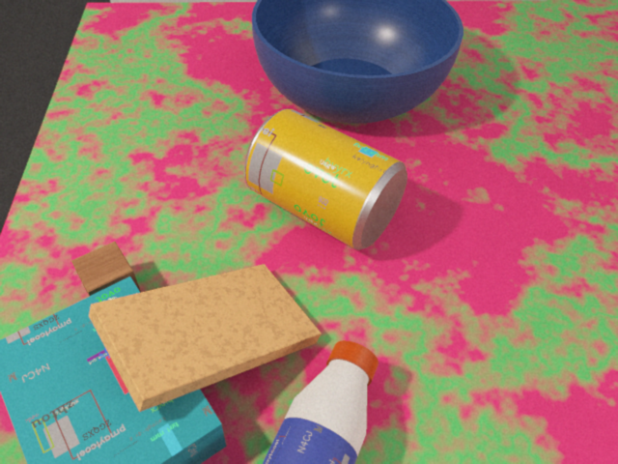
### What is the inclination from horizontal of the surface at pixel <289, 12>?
~76°

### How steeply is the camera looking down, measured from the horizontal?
~49°

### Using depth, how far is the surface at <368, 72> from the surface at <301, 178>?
~242 mm

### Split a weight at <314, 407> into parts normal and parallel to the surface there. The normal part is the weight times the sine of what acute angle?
~70°

